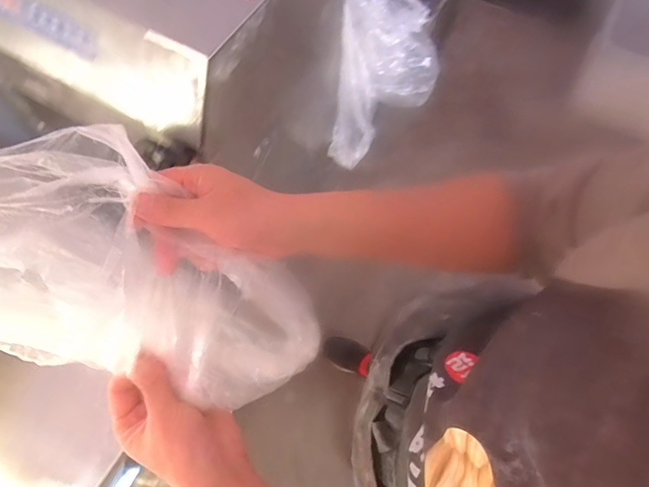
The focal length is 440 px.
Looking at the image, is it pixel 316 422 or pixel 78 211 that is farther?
pixel 316 422

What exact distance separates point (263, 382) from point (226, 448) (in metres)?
0.07

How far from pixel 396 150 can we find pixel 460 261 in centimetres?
153.9

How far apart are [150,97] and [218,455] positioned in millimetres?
430

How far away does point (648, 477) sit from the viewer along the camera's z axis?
0.18 m

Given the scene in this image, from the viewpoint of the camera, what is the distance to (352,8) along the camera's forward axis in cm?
79.9

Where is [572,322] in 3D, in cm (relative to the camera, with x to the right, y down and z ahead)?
(15.4, 4.9, 27.6)

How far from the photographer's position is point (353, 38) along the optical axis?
2.771 feet

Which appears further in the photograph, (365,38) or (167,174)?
(365,38)

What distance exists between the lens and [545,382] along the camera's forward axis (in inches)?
10.92

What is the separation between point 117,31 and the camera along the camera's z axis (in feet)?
1.73

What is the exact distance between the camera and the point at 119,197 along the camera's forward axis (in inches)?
13.44

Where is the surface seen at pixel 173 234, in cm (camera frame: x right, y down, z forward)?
(-12.3, -0.8, 35.8)

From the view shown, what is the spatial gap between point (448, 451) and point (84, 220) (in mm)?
323

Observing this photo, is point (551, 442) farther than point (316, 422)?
No

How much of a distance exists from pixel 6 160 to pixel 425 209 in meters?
0.35

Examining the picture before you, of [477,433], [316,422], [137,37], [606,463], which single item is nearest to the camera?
[606,463]

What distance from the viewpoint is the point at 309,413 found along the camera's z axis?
4.667ft

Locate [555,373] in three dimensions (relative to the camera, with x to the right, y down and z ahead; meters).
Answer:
(0.142, 0.079, 0.273)

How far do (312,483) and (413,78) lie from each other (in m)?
1.21

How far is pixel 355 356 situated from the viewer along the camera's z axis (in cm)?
142.9

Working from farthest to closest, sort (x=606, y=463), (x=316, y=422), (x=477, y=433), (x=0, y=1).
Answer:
1. (x=316, y=422)
2. (x=0, y=1)
3. (x=477, y=433)
4. (x=606, y=463)

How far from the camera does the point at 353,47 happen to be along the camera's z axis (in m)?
0.85
